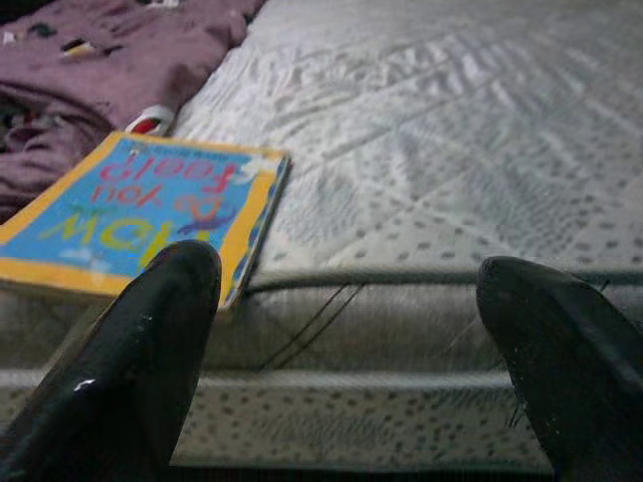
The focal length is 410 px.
sensor-to-surface at (224, 80) distance ... 56.7 centimeters
nearest pick (the surface at (210, 157), the surface at (64, 326)) ... the surface at (64, 326)
the surface at (217, 453) camera depth ... 33.2 centimeters
spatial distance the surface at (435, 281) to the surface at (64, 326) ... 23.3 centimeters
